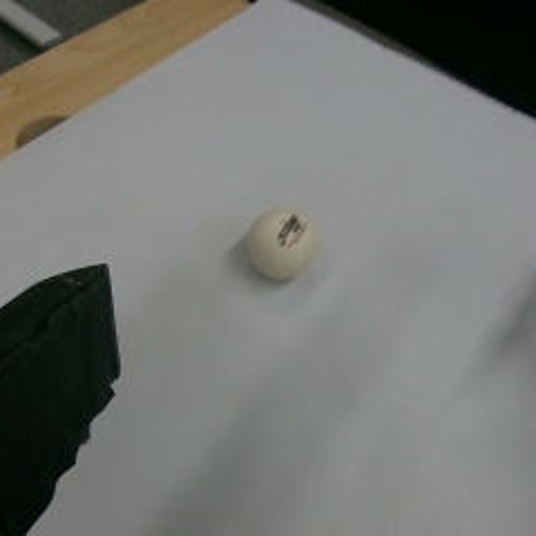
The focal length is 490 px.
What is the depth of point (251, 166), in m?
0.34
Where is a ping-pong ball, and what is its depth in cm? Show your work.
Pixel: (282, 235)
Opposite edges: (256, 219), (305, 268)
Span in the image = sqrt((305 - 256)**2 + (268 - 219)**2) = 69 px
Physical span ~ 3.8 cm
Distance from the camera = focal length * physical span / span in the image = 490 * 3.8 / 69 = 27.0 cm
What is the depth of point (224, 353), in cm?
25.9
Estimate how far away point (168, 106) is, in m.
0.36
